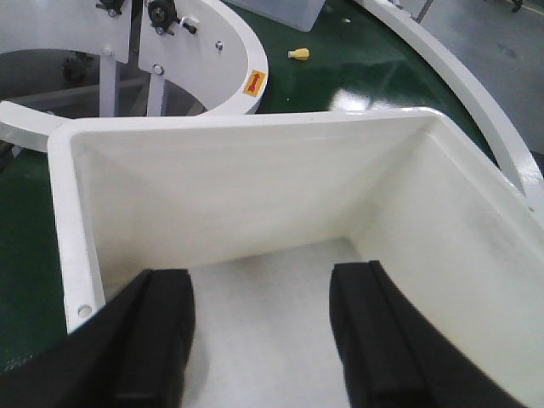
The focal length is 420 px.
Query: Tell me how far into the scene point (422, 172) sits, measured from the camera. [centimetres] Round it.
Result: 47 cm
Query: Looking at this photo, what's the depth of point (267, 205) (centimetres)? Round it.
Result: 46 cm
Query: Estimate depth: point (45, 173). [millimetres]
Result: 548 mm
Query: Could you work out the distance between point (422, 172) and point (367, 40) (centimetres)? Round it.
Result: 78 cm
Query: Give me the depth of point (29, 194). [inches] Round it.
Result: 21 in
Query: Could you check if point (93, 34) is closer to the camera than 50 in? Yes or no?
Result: Yes
